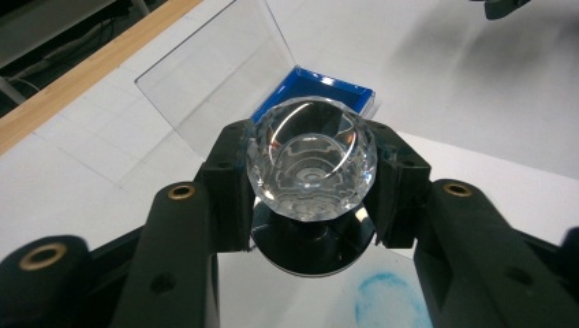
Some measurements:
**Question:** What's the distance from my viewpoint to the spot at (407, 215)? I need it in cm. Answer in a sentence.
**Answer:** In camera coordinates, the spot at (407, 215) has a depth of 8.5cm.

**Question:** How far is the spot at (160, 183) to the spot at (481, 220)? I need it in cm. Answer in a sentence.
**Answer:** Taking depth into account, the spot at (160, 183) and the spot at (481, 220) are 24.8cm apart.

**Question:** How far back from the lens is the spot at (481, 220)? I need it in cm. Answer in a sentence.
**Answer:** Along the camera's viewing axis, the spot at (481, 220) is 6.5cm out.

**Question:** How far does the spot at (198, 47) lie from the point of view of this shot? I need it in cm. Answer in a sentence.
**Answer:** Measured from the camera, the spot at (198, 47) is 22.7cm away.

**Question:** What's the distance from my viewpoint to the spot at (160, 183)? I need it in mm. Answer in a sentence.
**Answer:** The spot at (160, 183) is at a depth of 259mm.

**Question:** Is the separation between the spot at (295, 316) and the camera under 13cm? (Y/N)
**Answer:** N

